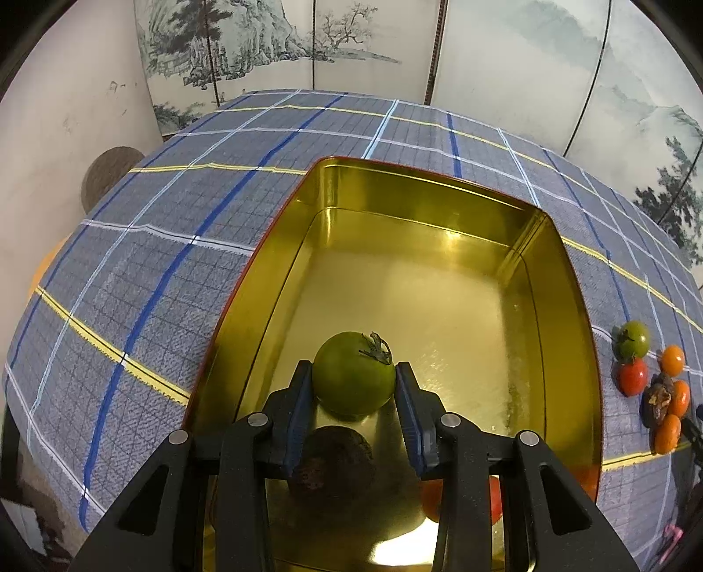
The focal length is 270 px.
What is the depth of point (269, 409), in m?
0.082
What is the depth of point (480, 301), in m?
0.167
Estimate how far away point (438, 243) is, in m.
0.192
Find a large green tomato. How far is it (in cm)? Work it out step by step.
Position in the image: (352, 368)
Edge pixels: (312, 374), (395, 374)
Apparent span = 395 − 312 = 83 px
True span ≈ 3.4 cm
Depth = focal length × true span / apparent span = 270 × 3.4 / 83 = 11.1 cm
